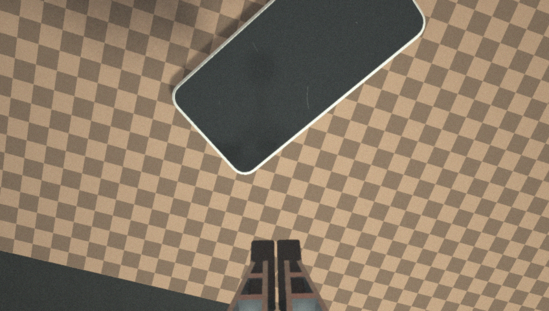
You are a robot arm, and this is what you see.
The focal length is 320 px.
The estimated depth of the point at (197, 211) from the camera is 22.5 centimetres.
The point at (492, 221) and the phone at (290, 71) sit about 18.6 centimetres from each other.
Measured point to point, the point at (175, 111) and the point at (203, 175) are 4.7 centimetres apart.
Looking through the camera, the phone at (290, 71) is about 19.5 centimetres away.
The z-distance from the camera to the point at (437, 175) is 22.5 centimetres.
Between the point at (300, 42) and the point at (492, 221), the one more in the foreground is the point at (300, 42).
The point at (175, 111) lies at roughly 20.7 centimetres from the camera.
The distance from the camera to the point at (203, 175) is 21.9 centimetres.
